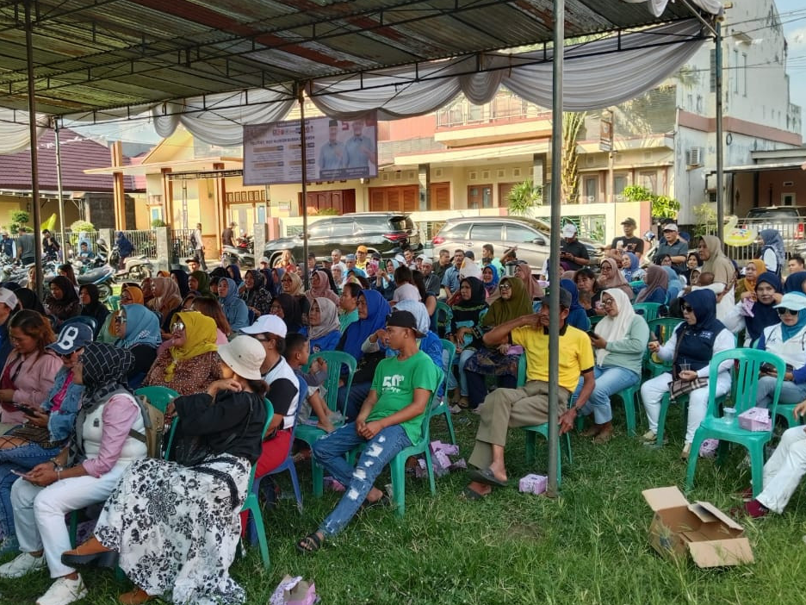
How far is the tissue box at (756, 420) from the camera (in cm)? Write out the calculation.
Edge pixels: (738, 419), (771, 419)
Real size ≈ 18.3 cm
Apparent size = 771 - 738 = 33 px
Focal length ≈ 720 px
Distance from the camera = focal length × real size / apparent size = 720 × 18.3 / 33 = 399.3 cm
